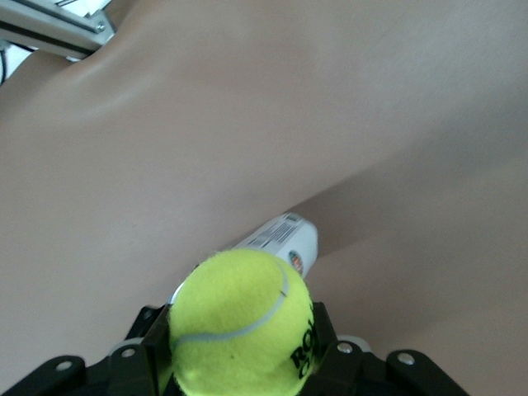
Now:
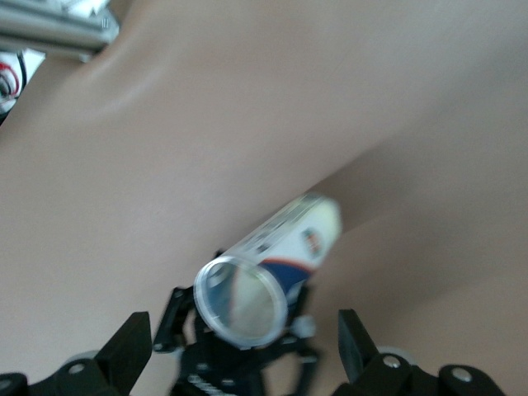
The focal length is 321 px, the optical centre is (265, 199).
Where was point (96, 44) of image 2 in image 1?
[88, 44]
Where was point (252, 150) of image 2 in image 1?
[241, 165]
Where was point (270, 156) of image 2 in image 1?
[258, 172]
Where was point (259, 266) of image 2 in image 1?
moved
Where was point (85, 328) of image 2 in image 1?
[37, 351]
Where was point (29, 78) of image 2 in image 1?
[9, 75]
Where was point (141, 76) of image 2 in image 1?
[131, 82]
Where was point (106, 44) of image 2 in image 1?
[98, 47]
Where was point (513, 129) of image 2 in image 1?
[497, 160]
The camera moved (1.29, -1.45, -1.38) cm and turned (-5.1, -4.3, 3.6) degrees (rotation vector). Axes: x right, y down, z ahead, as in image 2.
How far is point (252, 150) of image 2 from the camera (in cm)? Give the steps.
In image 1: (241, 165)
Lens distortion: small
Without the rotation = (241, 165) rotated by (5.1, 4.3, -3.6) degrees = (262, 137)
Disparity in y = 137 - 150 = -13 px
Pixels from centre = 137 - 199 = -62 px
Depth = (focal length * move down - pixels from centre * move ahead) / disparity = (321 * (-1.45) - (-62) * (-1.38)) / (-13) = (-465.45 - 85.56) / (-13) = -551.01 / (-13) = 42.4 cm
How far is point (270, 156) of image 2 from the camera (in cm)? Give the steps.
In image 1: (258, 172)
Lens distortion: small
Without the rotation = (258, 172) rotated by (5.1, 4.3, -3.6) degrees = (280, 143)
Disparity in y = 143 - 156 = -13 px
Pixels from centre = 143 - 199 = -56 px
Depth = (focal length * move down - pixels from centre * move ahead) / disparity = (321 * (-1.45) - (-56) * (-1.38)) / (-13) = (-465.45 - 77.28) / (-13) = -542.73 / (-13) = 41.7 cm
